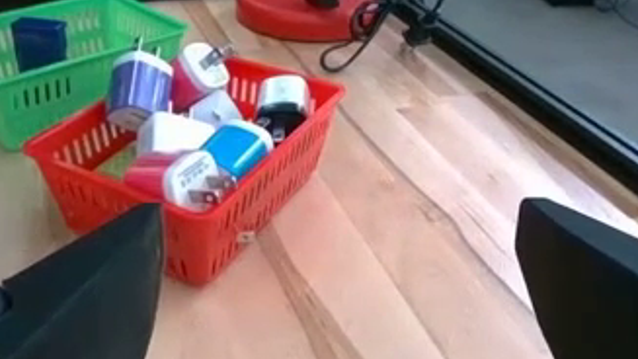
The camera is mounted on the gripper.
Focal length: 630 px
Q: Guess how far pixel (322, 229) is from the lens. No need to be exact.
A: Approx. 363mm
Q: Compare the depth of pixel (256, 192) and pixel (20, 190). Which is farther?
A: Pixel (20, 190)
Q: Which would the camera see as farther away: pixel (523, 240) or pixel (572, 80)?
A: Pixel (572, 80)
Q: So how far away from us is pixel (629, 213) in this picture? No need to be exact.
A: Approx. 393mm
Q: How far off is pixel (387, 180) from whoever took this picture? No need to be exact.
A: Approx. 406mm
